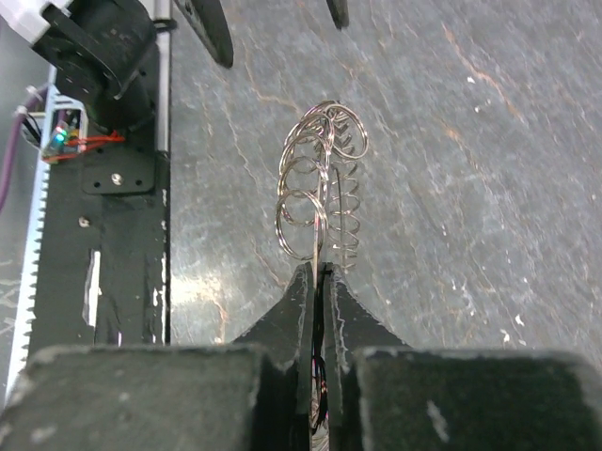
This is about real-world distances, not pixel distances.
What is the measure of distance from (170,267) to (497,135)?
412mm

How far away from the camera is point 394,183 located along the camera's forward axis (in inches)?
18.00

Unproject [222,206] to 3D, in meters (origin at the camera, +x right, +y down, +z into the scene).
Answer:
(-0.081, -0.020, 0.432)

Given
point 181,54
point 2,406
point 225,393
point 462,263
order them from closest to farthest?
point 225,393, point 2,406, point 462,263, point 181,54

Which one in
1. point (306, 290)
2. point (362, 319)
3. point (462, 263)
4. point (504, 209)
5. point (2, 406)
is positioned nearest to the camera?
point (362, 319)

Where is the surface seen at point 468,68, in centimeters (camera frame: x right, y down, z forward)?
(22.6, -21.1, 53.1)

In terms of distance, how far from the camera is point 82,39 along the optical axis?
0.319m

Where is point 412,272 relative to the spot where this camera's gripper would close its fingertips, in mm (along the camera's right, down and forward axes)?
(110, 32, 271)

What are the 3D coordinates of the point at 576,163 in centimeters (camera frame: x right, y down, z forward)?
(34.7, -7.8, 48.9)

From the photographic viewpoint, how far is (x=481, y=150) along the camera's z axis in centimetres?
48.4

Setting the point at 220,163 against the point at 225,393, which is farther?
the point at 220,163

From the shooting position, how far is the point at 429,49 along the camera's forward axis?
0.537 m

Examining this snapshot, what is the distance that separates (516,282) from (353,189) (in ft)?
0.670

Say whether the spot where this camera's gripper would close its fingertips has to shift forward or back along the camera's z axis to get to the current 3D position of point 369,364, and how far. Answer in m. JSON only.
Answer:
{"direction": "back", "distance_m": 0.116}

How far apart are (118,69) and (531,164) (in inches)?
18.07

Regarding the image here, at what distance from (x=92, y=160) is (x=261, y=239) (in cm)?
19.0

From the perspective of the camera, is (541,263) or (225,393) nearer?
(225,393)

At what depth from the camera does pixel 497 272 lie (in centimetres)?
42.7

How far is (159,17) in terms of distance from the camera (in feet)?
1.669

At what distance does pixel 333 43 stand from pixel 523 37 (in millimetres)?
281

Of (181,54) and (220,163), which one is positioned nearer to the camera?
(220,163)

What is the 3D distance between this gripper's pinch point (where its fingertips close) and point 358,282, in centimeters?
27.1

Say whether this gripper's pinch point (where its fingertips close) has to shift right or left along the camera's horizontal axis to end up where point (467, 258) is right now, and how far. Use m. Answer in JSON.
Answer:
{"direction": "right", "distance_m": 0.174}

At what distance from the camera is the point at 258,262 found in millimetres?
412

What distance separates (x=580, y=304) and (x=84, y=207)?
52.9cm

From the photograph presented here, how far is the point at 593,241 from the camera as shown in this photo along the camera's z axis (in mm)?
450

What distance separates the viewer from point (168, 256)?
1.346 feet
